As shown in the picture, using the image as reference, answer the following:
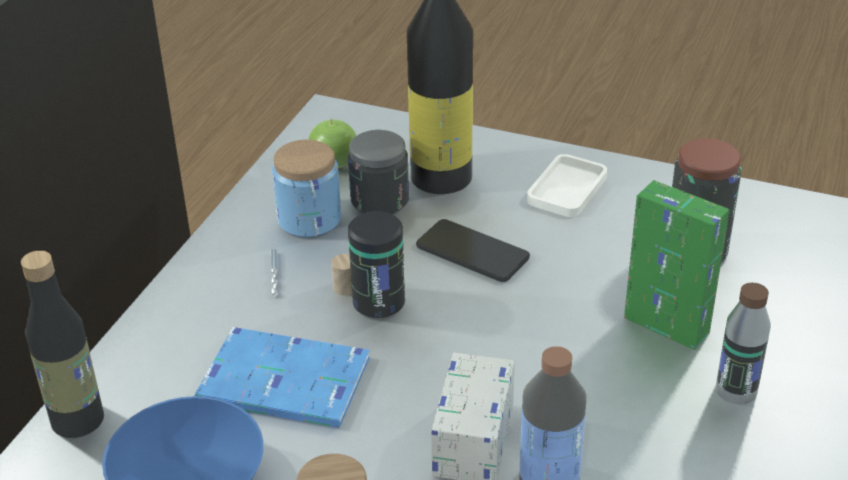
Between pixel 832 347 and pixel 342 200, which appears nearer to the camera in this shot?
pixel 832 347

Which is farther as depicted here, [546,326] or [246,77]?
[246,77]

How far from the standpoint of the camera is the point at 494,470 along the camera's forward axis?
1347 millimetres

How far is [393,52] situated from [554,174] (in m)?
1.662

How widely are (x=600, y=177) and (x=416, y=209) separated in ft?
0.861

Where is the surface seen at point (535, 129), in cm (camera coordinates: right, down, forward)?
(27.0, -26.8, 309.1)

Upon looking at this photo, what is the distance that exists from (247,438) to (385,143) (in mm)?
498

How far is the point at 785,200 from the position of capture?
175.8 centimetres

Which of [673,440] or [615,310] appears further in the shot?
[615,310]

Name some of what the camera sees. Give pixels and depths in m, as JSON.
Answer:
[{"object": "box", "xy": [675, 263], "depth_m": 1.471}, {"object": "jar", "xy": [378, 172], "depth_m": 1.696}]

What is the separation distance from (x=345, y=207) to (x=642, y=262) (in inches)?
17.87

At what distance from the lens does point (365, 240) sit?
1.505 meters

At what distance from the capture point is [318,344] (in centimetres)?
152.3

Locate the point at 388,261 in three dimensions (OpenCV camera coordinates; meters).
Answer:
(-0.042, 0.026, 1.523)

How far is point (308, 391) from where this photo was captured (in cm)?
146.1

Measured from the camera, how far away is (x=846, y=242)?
5.518 feet

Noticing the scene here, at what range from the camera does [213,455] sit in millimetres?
1396

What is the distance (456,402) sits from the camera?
53.58 inches
